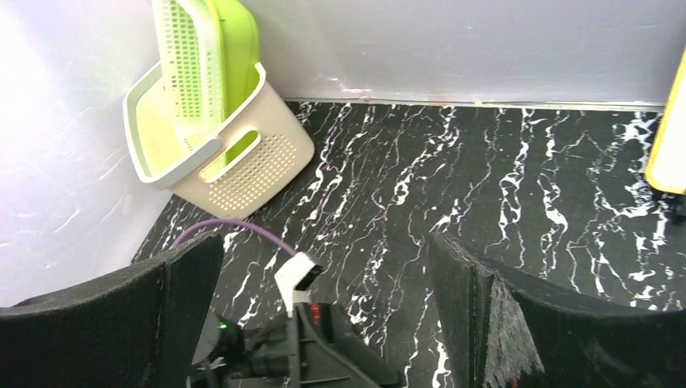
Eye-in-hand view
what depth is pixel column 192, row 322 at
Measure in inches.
4.6 in
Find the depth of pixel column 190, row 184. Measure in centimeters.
55.9 cm
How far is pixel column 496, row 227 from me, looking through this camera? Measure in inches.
18.4 in
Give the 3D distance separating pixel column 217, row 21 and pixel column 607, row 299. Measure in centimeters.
60.4 cm
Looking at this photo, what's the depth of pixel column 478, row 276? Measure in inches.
3.9 in
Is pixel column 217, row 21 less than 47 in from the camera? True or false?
true
